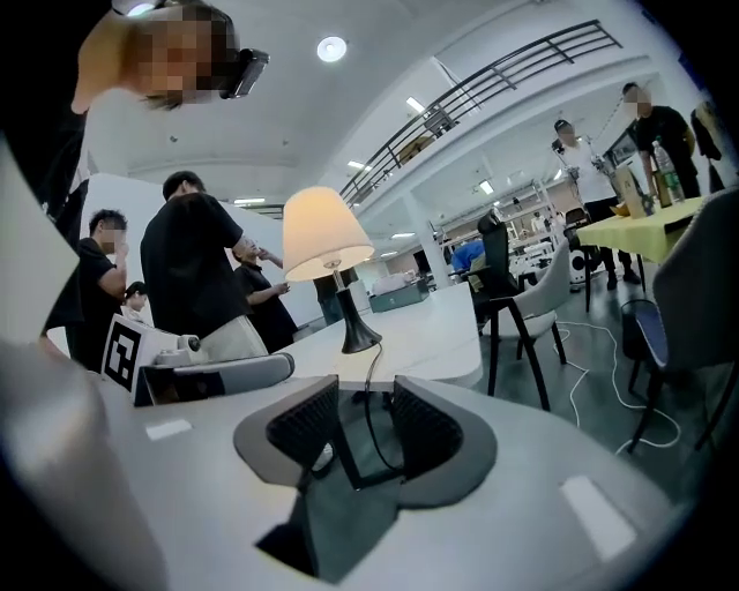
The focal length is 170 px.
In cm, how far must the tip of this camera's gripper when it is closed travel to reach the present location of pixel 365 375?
13.9

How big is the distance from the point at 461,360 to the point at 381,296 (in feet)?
1.888

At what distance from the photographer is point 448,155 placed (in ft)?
7.873

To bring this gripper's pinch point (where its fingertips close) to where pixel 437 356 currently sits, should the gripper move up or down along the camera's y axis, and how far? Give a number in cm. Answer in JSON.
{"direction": "down", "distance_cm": 3.5}

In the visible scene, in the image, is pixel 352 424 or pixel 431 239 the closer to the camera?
pixel 352 424

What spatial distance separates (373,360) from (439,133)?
164.46 inches

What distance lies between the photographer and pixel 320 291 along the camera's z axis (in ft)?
4.202

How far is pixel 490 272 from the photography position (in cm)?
115.2

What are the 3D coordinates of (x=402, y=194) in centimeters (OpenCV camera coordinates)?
(72.7, -187.7, 317.7)

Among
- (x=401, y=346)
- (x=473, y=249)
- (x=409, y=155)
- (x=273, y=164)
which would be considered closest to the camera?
(x=401, y=346)

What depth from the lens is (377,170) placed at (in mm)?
3757

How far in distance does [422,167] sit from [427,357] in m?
3.599

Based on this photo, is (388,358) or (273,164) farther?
(273,164)

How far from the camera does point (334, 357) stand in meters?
0.361

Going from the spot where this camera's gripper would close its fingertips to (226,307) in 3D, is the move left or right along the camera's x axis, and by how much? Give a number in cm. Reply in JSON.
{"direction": "left", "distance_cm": 52.5}

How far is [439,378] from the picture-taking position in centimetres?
16.0

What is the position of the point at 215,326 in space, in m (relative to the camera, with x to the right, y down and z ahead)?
(-0.551, 0.139, 0.509)

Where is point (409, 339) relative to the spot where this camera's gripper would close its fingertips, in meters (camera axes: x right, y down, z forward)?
(0.087, 0.043, 0.201)

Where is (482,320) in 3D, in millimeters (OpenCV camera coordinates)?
(978, 270, 1289)

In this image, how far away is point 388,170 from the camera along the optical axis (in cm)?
332.0

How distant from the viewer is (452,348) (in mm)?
212

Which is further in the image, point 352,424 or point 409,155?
point 409,155

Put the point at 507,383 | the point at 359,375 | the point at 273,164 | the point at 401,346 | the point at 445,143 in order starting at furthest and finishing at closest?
the point at 273,164, the point at 445,143, the point at 507,383, the point at 401,346, the point at 359,375

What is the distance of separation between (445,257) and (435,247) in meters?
0.359

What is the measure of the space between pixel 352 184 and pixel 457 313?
5.263m

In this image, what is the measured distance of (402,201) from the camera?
339.8cm

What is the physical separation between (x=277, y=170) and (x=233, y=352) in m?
5.509
